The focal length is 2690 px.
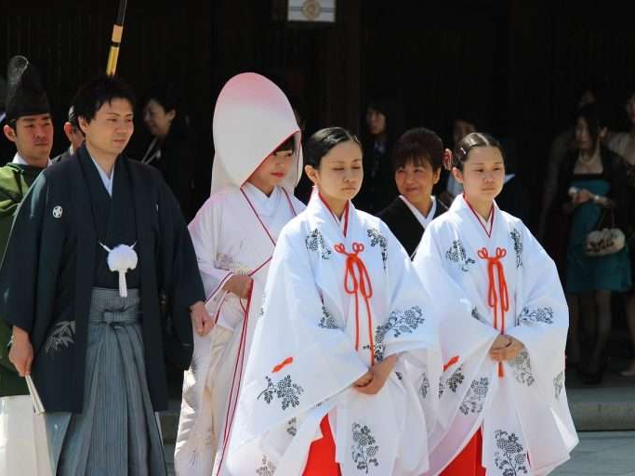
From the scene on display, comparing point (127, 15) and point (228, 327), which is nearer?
point (228, 327)

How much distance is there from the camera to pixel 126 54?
58.4 ft

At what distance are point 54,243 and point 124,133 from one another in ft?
1.98

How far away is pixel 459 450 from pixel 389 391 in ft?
2.64

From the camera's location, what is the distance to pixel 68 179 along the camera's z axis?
417 inches

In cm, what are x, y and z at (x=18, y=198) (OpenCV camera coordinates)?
(-123, -16, 1105)

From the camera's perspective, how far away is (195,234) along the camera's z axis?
12214mm

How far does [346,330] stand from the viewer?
10.7m

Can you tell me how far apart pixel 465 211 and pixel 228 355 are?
1331 mm

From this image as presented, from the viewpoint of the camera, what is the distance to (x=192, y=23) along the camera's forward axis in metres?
17.9

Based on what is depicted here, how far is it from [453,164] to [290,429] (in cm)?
181

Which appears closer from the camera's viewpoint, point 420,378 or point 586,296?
point 420,378

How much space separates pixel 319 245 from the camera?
10767 mm

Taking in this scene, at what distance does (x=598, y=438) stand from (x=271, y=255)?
13.2 feet

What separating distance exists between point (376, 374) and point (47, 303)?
1.34 meters

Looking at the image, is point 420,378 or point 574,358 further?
point 574,358

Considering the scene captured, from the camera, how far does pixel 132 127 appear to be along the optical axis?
35.7ft

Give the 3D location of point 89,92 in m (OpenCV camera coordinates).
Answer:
(-0.92, -0.59, 10.82)

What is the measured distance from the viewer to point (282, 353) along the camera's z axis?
35.1 ft

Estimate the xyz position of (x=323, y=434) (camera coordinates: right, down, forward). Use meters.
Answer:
(0.02, 0.78, 10.66)

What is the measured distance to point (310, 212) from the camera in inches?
430
